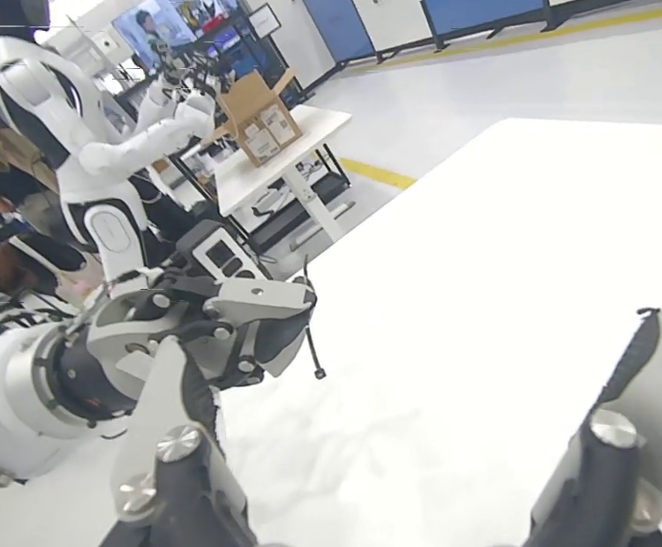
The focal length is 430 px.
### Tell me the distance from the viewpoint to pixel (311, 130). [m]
1.576 m

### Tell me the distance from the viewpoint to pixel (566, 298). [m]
0.305 m

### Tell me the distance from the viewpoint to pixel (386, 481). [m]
0.283 m

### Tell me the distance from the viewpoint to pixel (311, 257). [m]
2.213 m

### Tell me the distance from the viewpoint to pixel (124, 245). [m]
1.680 m

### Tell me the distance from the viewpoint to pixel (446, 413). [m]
0.296 m

